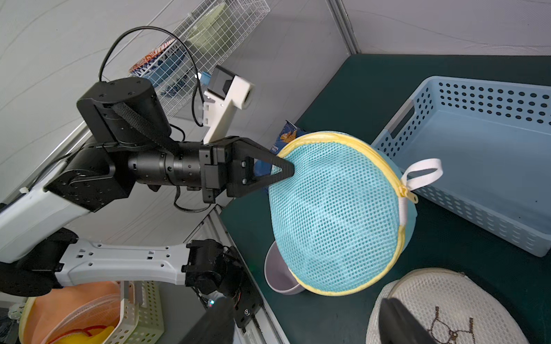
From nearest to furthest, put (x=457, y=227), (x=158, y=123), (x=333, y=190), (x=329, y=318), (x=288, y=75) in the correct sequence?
1. (x=333, y=190)
2. (x=158, y=123)
3. (x=457, y=227)
4. (x=329, y=318)
5. (x=288, y=75)

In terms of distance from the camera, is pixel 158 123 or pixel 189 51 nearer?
pixel 158 123

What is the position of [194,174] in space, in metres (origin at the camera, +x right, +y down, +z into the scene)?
(-0.096, 0.003, 0.301)

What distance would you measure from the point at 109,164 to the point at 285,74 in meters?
0.62

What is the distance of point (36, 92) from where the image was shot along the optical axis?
1.893 ft

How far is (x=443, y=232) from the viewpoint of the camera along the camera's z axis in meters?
0.36

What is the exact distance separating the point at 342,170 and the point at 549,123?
0.39 metres

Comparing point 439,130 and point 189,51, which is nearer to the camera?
point 439,130

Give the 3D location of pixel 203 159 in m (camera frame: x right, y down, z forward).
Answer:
(-0.082, -0.013, 0.286)

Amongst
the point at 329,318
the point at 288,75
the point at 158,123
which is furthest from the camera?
the point at 288,75

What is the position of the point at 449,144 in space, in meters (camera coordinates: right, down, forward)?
(0.357, -0.052, 0.439)

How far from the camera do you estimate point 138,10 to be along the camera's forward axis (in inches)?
23.47

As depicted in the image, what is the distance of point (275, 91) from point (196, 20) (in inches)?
11.27

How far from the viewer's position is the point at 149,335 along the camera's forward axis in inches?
24.83

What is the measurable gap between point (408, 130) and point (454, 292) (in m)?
0.31

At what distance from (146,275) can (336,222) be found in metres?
0.39

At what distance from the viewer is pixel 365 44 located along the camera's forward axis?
32.49 inches

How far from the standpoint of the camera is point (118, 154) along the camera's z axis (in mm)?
316

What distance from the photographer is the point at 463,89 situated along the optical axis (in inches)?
16.70

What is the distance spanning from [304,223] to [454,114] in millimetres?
434

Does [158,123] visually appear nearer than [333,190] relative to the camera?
No

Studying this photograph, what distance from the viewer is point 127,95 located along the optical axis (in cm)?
27.3

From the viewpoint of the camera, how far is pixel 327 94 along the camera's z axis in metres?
0.83
